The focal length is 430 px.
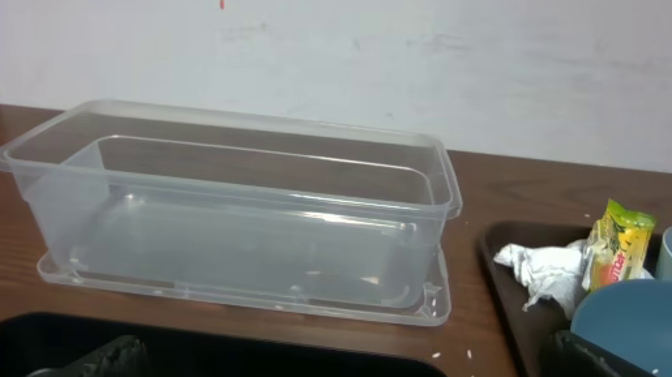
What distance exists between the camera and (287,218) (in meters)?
0.293

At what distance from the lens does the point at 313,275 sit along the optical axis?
12.52 inches

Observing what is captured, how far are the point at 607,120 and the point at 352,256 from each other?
0.482m

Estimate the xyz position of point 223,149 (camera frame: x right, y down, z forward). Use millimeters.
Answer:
(-106, -37, 403)

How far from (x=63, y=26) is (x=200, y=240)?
457 millimetres

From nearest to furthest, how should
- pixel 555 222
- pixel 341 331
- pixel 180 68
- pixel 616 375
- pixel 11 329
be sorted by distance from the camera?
pixel 616 375
pixel 11 329
pixel 341 331
pixel 555 222
pixel 180 68

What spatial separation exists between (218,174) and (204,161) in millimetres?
18

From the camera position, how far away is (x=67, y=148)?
352mm

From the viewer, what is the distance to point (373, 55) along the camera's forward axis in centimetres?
56.7

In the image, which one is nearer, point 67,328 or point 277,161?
point 67,328

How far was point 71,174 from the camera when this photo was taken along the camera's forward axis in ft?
0.933

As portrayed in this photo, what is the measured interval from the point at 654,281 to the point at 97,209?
1.345 feet

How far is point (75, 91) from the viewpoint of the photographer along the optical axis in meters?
0.622

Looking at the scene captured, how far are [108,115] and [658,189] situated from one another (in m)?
0.662

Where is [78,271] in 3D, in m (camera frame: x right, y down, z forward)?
(-0.204, 0.066, 0.334)

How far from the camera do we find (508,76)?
1.856ft

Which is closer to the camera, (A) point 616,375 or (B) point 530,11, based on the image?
(A) point 616,375

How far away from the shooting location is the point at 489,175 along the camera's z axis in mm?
556

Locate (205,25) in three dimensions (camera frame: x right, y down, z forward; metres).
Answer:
(-0.170, -0.213, 0.564)

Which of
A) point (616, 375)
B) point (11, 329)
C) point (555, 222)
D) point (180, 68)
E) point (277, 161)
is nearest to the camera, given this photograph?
point (616, 375)

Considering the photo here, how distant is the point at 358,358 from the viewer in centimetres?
23.8

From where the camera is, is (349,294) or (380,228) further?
(349,294)

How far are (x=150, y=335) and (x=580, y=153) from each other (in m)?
0.604
